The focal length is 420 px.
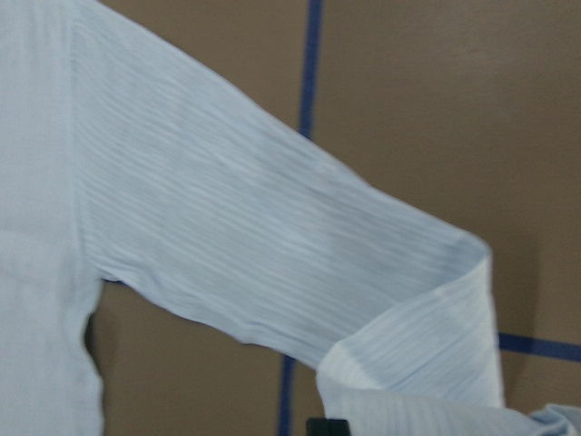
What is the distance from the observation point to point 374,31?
26.4 centimetres

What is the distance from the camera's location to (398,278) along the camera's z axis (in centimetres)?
25.8

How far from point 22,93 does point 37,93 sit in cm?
1.6

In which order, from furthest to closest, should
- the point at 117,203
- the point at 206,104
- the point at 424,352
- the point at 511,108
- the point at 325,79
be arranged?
1. the point at 117,203
2. the point at 206,104
3. the point at 325,79
4. the point at 511,108
5. the point at 424,352

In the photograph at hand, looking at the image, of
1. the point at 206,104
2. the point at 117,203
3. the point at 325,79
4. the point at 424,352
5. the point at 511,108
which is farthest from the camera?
the point at 117,203

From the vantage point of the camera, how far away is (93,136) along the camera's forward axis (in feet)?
1.06

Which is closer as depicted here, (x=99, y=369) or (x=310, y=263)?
(x=310, y=263)

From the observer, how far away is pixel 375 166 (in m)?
0.26

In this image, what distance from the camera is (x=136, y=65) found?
31.4 cm

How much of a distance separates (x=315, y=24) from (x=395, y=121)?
0.08 m

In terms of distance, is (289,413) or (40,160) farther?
(40,160)

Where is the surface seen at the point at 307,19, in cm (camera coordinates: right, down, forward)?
(1.0, -13.0, 27.7)

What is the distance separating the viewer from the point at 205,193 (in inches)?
11.72

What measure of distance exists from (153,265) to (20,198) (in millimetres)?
135

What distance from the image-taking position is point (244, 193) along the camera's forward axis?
289mm

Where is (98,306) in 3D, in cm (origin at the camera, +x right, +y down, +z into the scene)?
(-14.9, 6.9, 32.4)

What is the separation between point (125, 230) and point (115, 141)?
0.07 meters

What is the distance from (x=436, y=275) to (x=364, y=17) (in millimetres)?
167

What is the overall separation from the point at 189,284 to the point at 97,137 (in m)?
0.14

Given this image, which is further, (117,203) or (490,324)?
(117,203)

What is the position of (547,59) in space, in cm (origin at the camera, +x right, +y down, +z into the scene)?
(14.5, -8.9, 23.7)

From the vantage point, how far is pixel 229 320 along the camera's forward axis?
29.2cm

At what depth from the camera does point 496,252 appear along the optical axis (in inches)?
9.61
